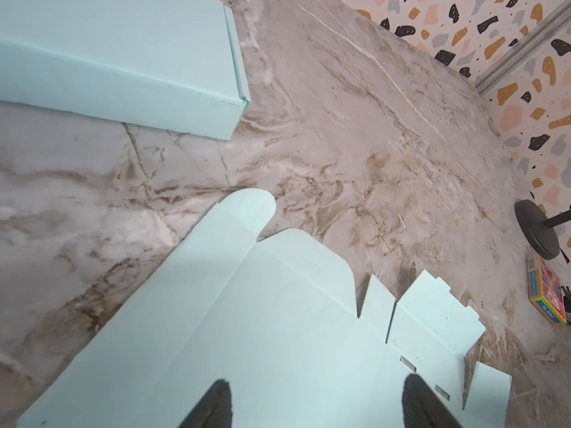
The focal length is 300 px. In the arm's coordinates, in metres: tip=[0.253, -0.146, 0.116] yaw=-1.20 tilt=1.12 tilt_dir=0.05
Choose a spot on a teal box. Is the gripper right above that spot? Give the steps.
Teal box: pixel (67, 30)
Spot straight below the gripper: (212, 413)
Gap right in the picture ≈ -0.127 m
Gap up in the picture ≈ 0.175 m
Picture right, in the arm's axes = (cos(yaw), sin(yaw)) = (cos(-1.20), sin(-1.20)) = (0.362, -0.932)
Picture up, in the arm's axes = (-sin(yaw), cos(yaw)) = (0.932, 0.362)
Move = gap right · picture right + gap up · picture up = -0.127 · (0.362, -0.932) + 0.175 · (0.932, 0.362) = (0.117, 0.182) m
Target = tip + move = (0.253, -0.146) + (0.117, 0.182) = (0.370, 0.036) m
Length of the move = √(0.117² + 0.182²) = 0.216 m
Lined up (within 0.02 m)? 0.216 ≥ 0.02, so no
